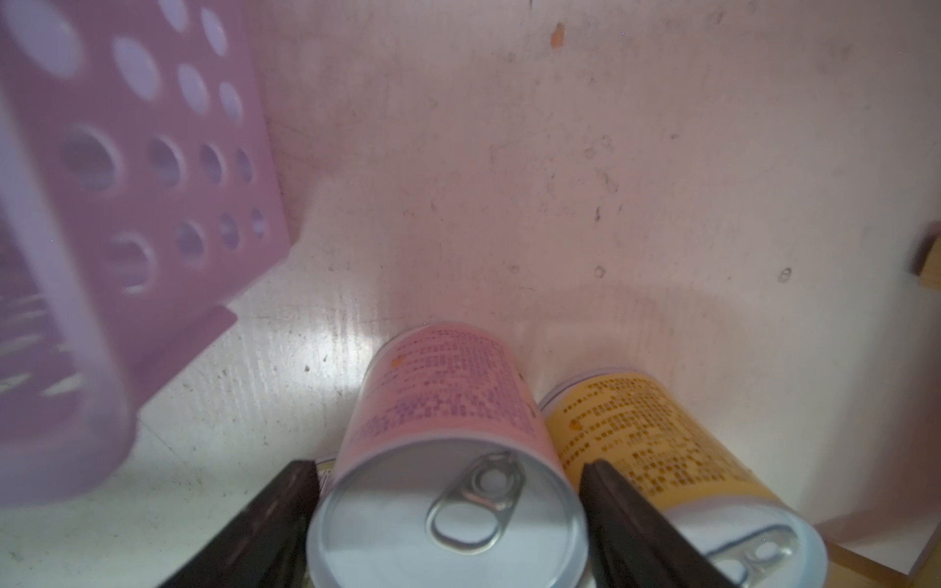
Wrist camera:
Measured at the fingertips, my distance to the pink-labelled can is 0.4 inches.
Ignoring sideways offset, the lilac basket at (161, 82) is ahead of the fingertips along the tool axis by 0.5 inches.
Measured against the claw, the lilac basket lies left.
